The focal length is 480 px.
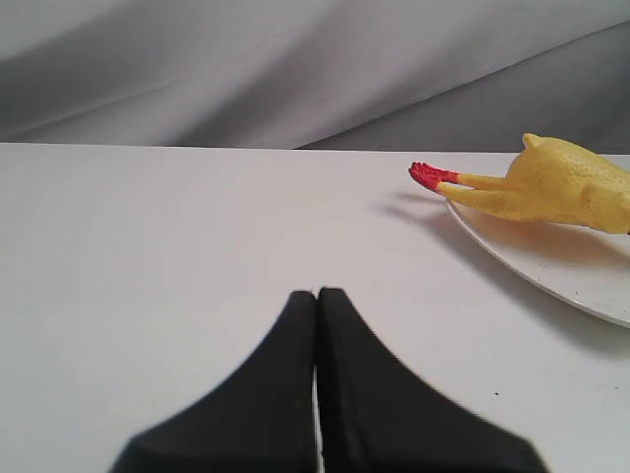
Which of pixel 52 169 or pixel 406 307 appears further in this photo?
pixel 52 169

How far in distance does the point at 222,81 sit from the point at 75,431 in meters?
0.586

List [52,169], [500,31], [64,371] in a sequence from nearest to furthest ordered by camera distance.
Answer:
[64,371] < [52,169] < [500,31]

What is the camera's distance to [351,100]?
0.821 m

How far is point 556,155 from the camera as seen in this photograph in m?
0.412

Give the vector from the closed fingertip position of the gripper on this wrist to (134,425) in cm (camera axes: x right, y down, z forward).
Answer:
(-10.9, 9.4, 17.3)

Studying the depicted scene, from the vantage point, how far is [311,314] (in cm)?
10.0

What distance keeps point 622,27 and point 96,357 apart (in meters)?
0.842

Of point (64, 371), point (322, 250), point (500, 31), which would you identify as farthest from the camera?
point (500, 31)

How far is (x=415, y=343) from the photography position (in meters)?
0.355

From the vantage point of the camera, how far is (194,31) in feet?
2.350

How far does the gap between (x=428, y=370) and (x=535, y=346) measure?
85mm

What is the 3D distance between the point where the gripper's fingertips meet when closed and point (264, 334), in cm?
24.5

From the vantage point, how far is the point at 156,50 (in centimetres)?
72.2

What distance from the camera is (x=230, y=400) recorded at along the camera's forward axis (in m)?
0.068

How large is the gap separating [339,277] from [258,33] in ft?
1.534

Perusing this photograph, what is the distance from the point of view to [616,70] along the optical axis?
2.559 feet

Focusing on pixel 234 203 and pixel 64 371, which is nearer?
pixel 64 371

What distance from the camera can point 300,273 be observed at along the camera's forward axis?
1.377 ft

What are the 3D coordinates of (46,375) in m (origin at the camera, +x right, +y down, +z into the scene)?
(-0.176, 0.107, 0.324)

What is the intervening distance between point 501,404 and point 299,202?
0.283 metres

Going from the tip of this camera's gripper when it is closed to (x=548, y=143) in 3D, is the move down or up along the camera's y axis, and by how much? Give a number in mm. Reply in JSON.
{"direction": "up", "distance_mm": 94}

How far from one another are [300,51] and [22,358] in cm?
58.1

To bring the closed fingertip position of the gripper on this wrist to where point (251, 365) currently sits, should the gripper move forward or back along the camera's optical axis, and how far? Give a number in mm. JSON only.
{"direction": "back", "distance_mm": 40}

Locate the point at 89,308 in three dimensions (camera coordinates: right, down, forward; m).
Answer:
(-0.173, 0.073, 0.378)

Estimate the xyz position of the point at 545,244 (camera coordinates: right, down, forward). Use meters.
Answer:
(0.219, 0.028, 0.459)

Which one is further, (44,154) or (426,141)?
(426,141)
